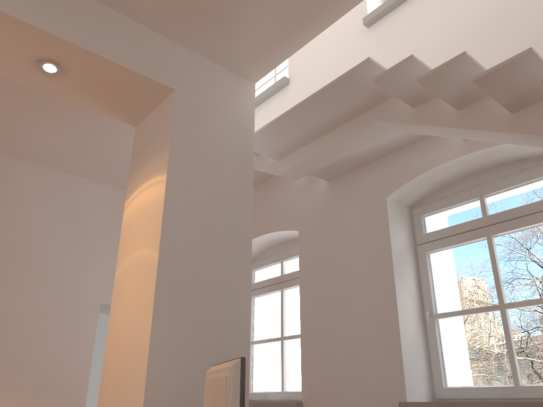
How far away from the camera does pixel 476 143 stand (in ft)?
11.5

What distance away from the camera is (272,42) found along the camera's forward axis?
3397mm

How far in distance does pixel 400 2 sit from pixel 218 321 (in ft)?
11.4

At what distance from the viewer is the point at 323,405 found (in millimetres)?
3995

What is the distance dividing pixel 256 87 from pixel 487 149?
14.6 ft

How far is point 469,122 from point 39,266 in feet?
14.0

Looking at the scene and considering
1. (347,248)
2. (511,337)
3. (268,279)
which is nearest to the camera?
(511,337)

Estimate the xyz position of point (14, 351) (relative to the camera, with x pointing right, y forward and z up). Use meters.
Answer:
(-2.44, 4.47, -1.41)

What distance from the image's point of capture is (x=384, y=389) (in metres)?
3.58

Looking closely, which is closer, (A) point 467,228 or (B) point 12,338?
(A) point 467,228

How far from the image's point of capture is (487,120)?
275 cm

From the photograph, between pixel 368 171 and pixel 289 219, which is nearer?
pixel 368 171

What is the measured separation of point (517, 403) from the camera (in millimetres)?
2780

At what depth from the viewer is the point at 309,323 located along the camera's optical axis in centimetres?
436

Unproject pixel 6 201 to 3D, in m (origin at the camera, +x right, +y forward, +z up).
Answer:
(-2.72, 4.82, 0.02)

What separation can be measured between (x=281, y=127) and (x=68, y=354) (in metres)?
3.19

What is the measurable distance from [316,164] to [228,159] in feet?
3.15

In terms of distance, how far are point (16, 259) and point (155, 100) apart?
255cm

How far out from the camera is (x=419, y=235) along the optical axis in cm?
408

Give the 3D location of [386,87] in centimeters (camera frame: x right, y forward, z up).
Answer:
(73, 298, 74)

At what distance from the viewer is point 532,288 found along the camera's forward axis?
493cm

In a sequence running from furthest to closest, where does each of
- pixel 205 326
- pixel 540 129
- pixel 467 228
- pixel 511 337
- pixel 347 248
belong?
pixel 347 248 > pixel 467 228 > pixel 511 337 > pixel 205 326 > pixel 540 129
